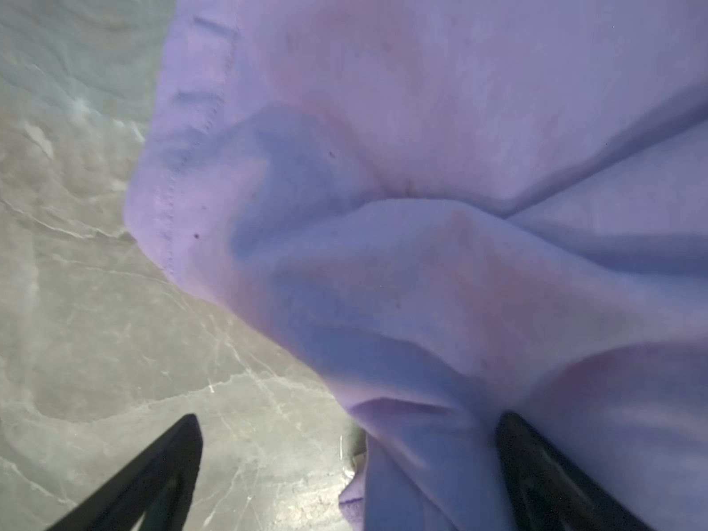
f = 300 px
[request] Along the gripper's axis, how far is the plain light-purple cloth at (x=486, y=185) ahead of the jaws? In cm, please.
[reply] about 4.5 centimeters
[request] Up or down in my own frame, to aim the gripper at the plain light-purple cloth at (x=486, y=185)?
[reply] up
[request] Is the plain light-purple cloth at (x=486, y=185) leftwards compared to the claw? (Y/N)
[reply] N
